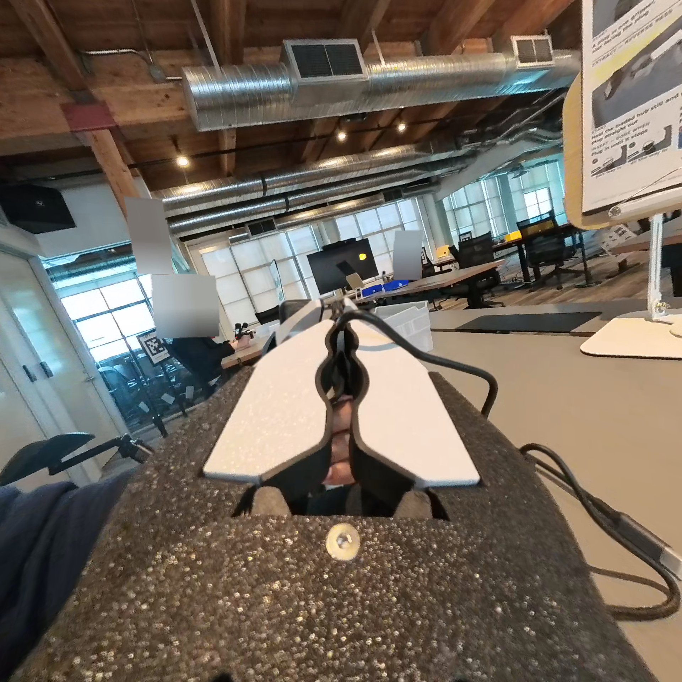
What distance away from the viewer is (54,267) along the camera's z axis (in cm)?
382.8

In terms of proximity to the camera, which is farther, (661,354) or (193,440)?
(661,354)

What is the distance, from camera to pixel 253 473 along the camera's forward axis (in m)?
0.064

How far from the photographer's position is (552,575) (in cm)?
5.0

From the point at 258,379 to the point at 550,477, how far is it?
0.796 feet

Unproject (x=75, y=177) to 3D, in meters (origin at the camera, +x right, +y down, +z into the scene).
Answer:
(-2.967, -1.830, 3.202)

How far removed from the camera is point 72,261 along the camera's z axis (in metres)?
3.959

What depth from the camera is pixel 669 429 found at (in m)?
0.223

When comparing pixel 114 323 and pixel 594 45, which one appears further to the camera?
pixel 114 323

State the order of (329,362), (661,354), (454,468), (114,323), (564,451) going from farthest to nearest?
(114,323) > (661,354) > (564,451) > (329,362) > (454,468)

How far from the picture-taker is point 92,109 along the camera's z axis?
2.423 meters

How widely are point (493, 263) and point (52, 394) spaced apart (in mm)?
4128

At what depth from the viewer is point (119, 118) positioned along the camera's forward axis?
8.238ft

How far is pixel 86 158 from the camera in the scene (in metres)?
3.278

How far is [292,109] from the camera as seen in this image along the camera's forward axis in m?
2.627

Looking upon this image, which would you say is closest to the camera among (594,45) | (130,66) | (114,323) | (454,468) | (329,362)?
(454,468)

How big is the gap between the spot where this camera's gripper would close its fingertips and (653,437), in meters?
0.266

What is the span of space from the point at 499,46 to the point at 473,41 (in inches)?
15.43

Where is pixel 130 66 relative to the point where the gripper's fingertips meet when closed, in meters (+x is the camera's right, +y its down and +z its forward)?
(-1.851, -2.400, 2.366)

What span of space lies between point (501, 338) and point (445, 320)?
281 millimetres

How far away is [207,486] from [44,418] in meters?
3.441

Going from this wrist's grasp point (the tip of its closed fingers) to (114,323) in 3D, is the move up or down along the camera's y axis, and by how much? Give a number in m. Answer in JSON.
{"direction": "up", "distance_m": 0.272}

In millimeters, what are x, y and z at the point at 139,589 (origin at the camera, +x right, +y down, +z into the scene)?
(-31, 38, 44)

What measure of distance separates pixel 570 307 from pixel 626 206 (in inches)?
9.38

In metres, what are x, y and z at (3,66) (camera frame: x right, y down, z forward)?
(-2.635, -2.136, 2.230)

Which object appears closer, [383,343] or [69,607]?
[69,607]

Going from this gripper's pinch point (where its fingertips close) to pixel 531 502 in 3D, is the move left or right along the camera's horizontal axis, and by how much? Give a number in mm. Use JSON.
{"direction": "right", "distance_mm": 40}
